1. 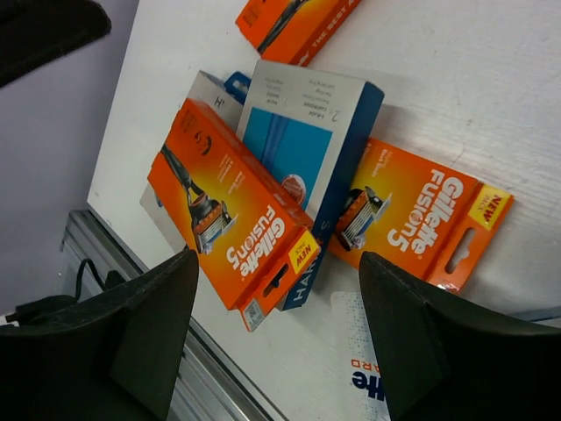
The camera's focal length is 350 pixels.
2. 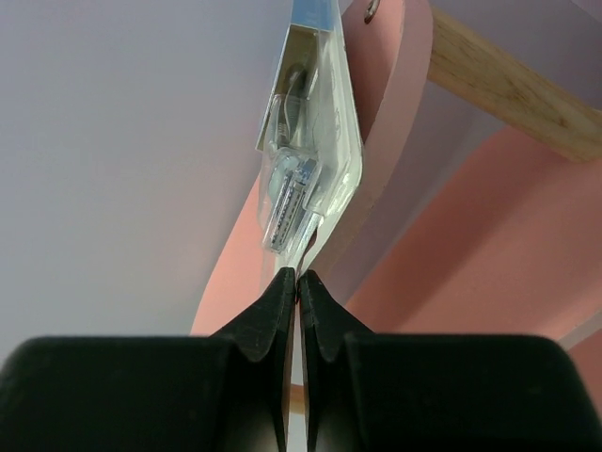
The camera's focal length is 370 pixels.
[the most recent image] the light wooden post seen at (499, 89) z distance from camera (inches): 7.8
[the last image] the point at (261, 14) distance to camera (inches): 11.0
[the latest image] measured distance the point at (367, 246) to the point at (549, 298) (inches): 8.2
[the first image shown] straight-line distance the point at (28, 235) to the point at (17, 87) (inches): 10.4
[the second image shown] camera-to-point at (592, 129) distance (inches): 8.5
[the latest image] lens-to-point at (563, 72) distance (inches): 12.6
